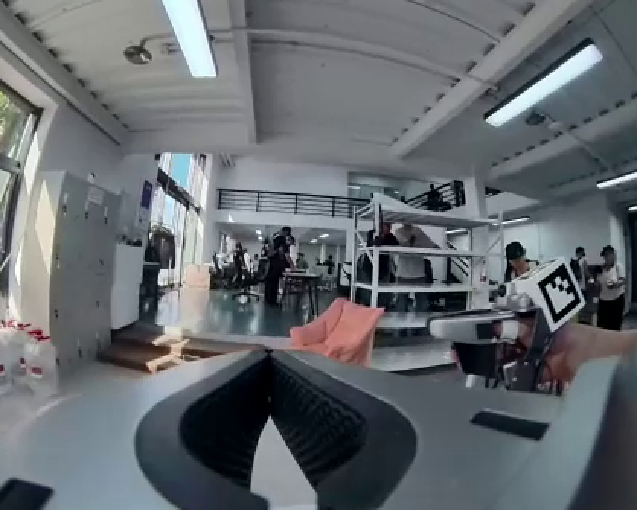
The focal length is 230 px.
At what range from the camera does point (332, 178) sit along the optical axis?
517.4 centimetres

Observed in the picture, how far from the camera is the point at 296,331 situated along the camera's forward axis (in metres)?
2.181

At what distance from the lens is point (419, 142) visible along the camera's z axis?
2511 mm

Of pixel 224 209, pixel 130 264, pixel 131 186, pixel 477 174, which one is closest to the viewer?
pixel 130 264

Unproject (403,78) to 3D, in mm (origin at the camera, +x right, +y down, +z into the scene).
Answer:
(837, -1566, 1744)

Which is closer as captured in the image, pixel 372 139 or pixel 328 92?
pixel 328 92

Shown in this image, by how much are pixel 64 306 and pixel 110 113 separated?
7.593ft

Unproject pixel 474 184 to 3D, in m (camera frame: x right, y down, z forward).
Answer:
(2.484, -1.035, 3.290)

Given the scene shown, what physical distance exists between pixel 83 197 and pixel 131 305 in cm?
152.1

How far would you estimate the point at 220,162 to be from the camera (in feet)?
15.310

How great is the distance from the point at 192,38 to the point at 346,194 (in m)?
4.578

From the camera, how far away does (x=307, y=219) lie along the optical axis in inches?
201.45

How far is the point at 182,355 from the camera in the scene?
6.987 ft

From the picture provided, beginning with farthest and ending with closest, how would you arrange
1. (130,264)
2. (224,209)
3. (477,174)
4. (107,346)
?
1. (224,209)
2. (477,174)
3. (130,264)
4. (107,346)

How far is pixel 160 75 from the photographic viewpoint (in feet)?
4.672

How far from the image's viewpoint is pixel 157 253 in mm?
3508

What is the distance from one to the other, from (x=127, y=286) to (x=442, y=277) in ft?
19.638

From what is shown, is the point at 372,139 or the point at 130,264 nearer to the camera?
the point at 130,264

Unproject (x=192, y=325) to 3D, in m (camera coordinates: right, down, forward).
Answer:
(-1.661, 0.989, 2.757)

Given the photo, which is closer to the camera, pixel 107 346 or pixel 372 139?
pixel 107 346

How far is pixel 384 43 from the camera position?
54.04 inches

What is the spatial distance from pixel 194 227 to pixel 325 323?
12.529ft

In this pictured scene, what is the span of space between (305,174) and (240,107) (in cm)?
302.4
